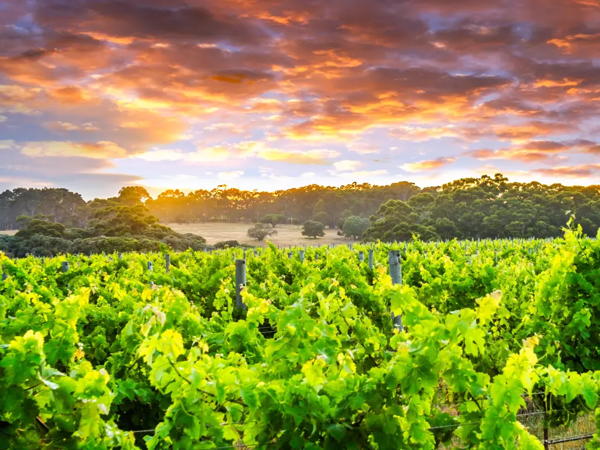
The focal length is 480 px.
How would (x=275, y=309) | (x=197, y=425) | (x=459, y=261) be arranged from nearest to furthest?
(x=197, y=425) → (x=275, y=309) → (x=459, y=261)

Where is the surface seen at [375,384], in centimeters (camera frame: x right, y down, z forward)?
(40, 84, 255)

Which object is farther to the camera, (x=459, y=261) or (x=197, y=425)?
(x=459, y=261)

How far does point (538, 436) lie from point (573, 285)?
1.95 m

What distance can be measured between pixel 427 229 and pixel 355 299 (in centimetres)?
4743

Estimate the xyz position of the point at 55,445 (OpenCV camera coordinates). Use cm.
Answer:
(-119, 107, 235)

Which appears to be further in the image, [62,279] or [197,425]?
[62,279]

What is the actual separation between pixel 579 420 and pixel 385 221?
51451 mm

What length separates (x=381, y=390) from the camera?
2555 mm

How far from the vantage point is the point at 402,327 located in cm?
612

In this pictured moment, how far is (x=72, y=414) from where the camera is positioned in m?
2.33

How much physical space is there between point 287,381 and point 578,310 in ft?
15.1

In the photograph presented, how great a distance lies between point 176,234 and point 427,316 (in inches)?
2070

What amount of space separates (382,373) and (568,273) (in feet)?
14.5

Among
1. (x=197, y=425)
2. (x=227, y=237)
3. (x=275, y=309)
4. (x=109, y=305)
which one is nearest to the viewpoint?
(x=197, y=425)

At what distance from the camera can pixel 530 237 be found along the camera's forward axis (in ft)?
172

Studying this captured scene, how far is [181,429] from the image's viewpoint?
2520 mm

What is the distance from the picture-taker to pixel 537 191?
7325 cm

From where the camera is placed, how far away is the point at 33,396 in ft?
7.60

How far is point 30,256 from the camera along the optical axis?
19.5 m

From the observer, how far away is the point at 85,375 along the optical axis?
2438mm

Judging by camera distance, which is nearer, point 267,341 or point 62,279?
point 267,341

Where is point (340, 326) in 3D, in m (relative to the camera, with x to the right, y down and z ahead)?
(0.32, 0.82, 3.91)
